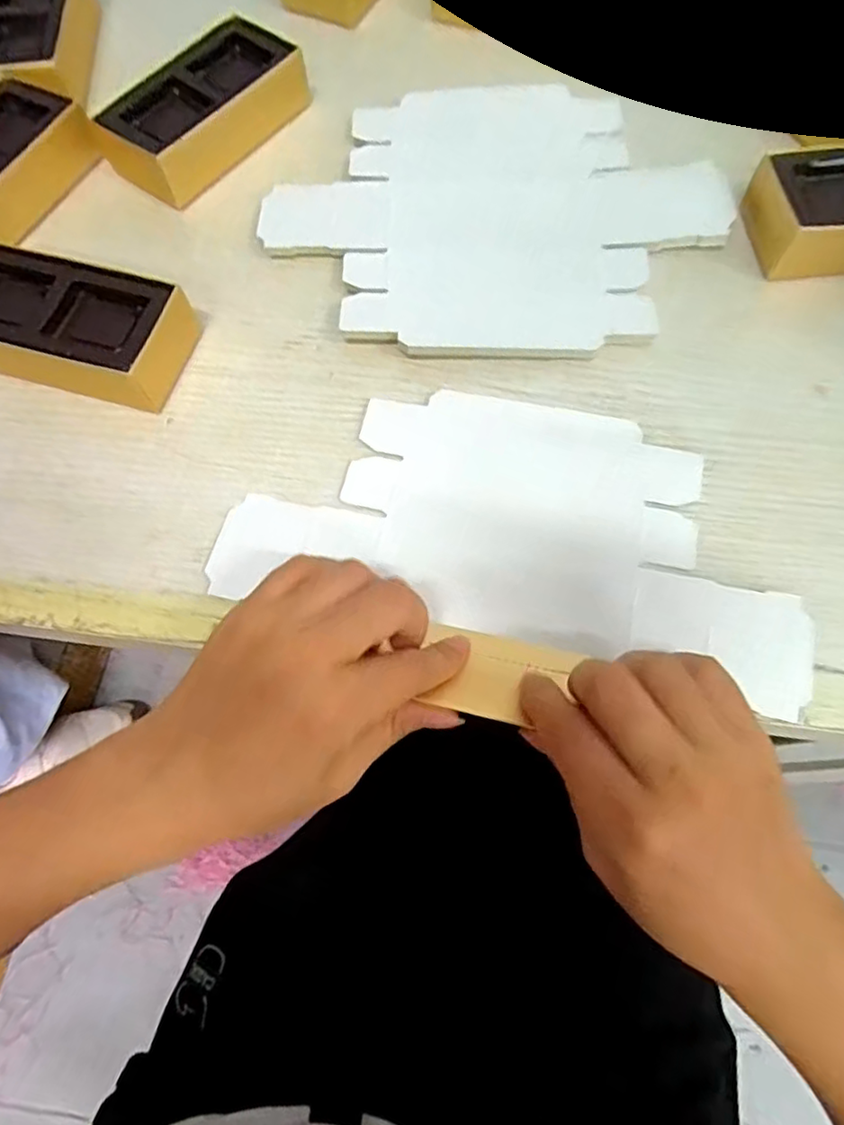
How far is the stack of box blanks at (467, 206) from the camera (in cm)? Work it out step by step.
Opposite edges: (256, 221), (735, 221)
Physical size ≈ 26.1 cm
Size in the image = 735 - 256 = 479 px
Focal length ≈ 620 px
Depth = focal length × physical size / size in the image = 620 × 26.1 / 479 = 33.8 cm
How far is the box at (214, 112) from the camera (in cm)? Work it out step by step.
Opposite edges: (122, 177), (290, 41)
Physical size ≈ 12.2 cm
Size in the image = √((290 - 122)² + (177 - 41)²) = 216 px
Depth = focal length × physical size / size in the image = 620 × 12.2 / 216 = 35.0 cm
